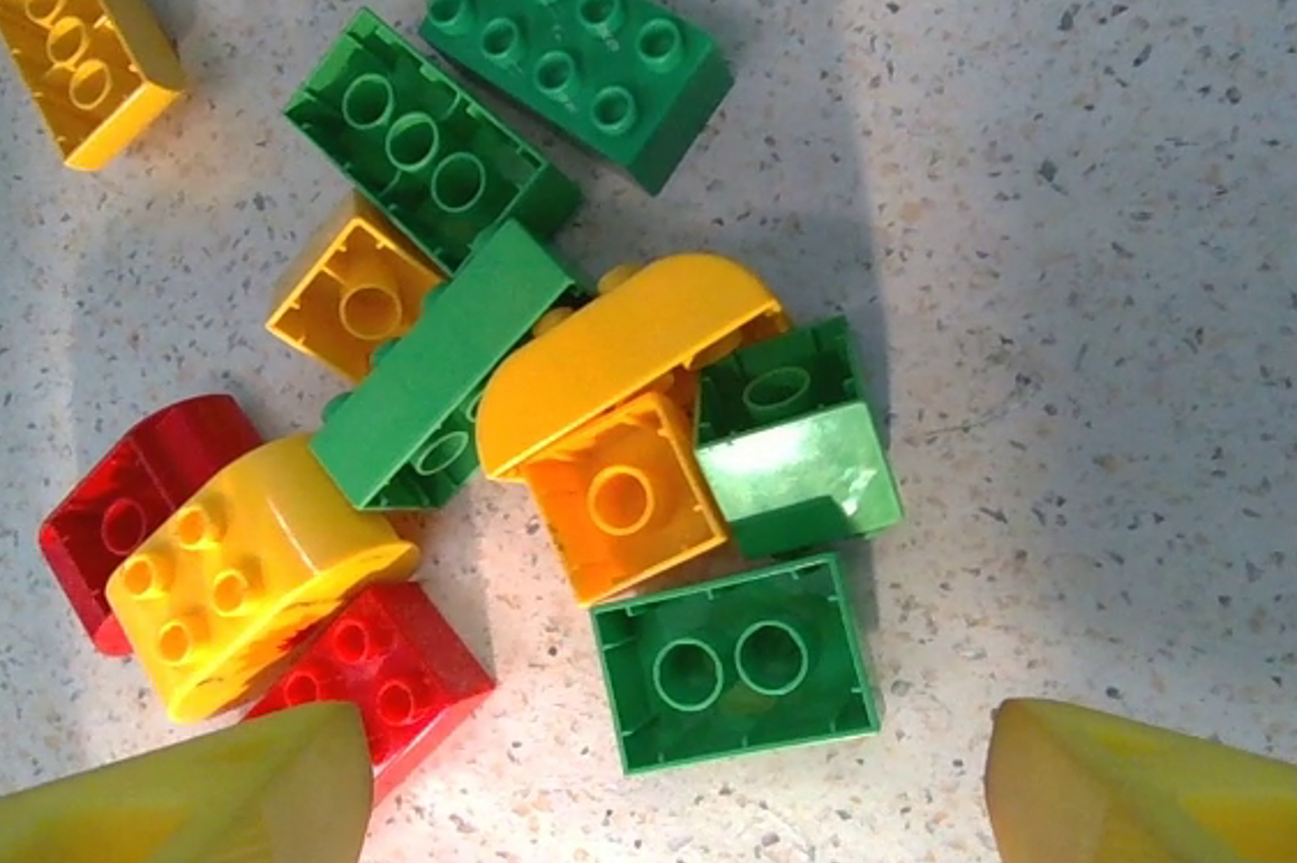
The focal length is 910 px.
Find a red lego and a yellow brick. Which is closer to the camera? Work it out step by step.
Red lego: pixel (165, 460), depth ≈ 20.8 cm
Yellow brick: pixel (257, 559), depth ≈ 17.7 cm
Compare the depths: 17.7 < 20.8
Answer: yellow brick
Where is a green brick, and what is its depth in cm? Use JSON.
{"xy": [605, 63], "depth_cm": 18.7}
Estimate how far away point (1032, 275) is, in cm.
17.7
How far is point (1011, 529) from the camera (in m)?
0.173
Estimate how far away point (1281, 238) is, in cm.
16.5
